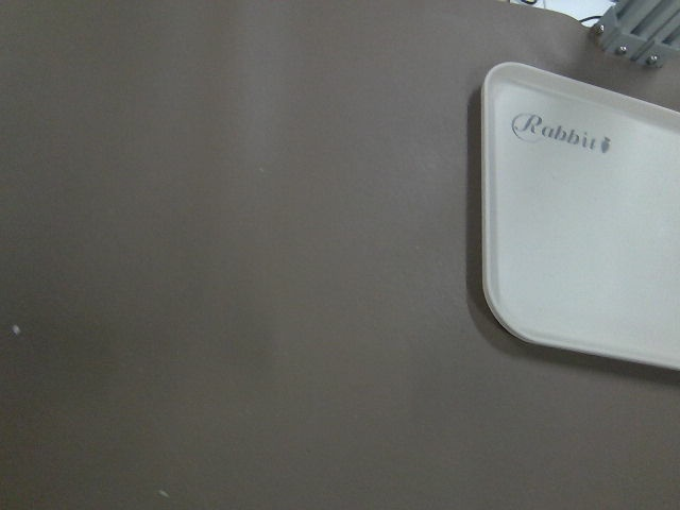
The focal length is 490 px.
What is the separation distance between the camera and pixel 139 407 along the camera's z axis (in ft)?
0.801

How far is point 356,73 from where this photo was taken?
359 mm

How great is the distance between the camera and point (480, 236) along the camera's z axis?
0.332 m

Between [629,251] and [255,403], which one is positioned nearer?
[255,403]

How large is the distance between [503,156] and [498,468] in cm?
21.2

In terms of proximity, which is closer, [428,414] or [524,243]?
[428,414]

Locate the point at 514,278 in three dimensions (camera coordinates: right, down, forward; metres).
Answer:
(0.114, 0.014, 0.324)

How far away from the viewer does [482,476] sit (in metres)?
0.271

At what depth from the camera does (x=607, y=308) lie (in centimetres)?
33.2

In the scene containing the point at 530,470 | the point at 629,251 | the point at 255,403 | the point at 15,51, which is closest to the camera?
the point at 255,403

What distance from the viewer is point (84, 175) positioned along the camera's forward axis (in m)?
0.282

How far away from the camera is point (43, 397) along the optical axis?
23.6 cm

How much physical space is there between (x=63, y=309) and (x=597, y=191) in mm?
363

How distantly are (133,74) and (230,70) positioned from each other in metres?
0.061

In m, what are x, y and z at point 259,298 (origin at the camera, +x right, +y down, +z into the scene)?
(-0.046, 0.023, 0.280)

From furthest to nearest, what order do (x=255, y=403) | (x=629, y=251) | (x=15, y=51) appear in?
(x=629, y=251), (x=15, y=51), (x=255, y=403)

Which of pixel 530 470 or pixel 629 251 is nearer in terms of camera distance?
pixel 530 470

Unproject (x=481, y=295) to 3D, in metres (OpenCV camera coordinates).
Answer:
(0.090, 0.024, 0.315)

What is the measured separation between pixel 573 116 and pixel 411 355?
24.8cm

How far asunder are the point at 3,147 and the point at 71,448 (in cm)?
17.1

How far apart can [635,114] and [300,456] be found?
0.383m

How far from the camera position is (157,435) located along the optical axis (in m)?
0.242

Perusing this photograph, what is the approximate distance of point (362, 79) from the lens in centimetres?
35.8
